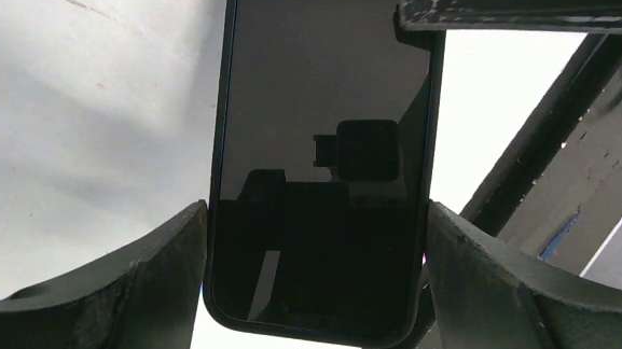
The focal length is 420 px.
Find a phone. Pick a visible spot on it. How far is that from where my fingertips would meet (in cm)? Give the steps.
Where the fingertips would meet: at (317, 211), depth ≈ 14.9 cm
Phone: at (330, 103), depth ≈ 13.9 cm
Ahead = object depth - fingertip depth = 13.9 - 14.9 = -1.0 cm
Right of the fingertips ≈ 0.4 cm
Down from the fingertips ≈ -3.7 cm
Total distance = √(ahead² + right² + down²) = √((-1.0)² + 0.4² + (-3.7)²) = 3.9 cm
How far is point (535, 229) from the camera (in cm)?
29.5
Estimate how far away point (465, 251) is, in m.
0.103
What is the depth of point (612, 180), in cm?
31.6
